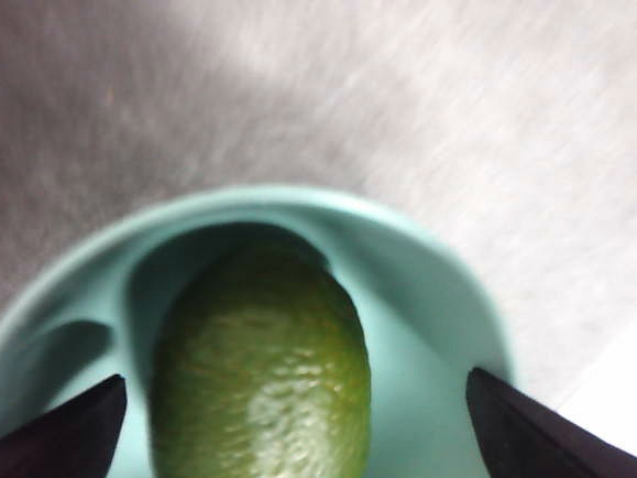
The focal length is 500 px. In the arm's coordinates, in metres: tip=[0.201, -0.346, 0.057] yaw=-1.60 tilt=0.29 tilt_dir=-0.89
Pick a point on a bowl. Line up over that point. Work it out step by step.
Bowl: pixel (81, 325)
Going straight down, the gripper lands at: (302, 384)
Offset right in the picture ~ -0.054 m
Offset up in the picture ~ 0.013 m
Picture right, in the arm's axes = (cos(yaw), sin(yaw)) = (cos(-1.60), sin(-1.60)) = (-0.029, -1.000)
Picture up, in the arm's axes = (-sin(yaw), cos(yaw)) = (1.000, -0.029)
Move = offset right * picture right + offset up * picture up = -0.054 * (-0.029, -1.000) + 0.013 * (1.000, -0.029) = (0.015, 0.054) m
Goal = tip + move = (0.201, -0.346) + (0.015, 0.054) = (0.216, -0.292) m
Distance to move = sqrt(0.015**2 + 0.054**2) = 0.056 m
Lined up to begin with (within 0.02 m)? 0.056 >= 0.02, so no
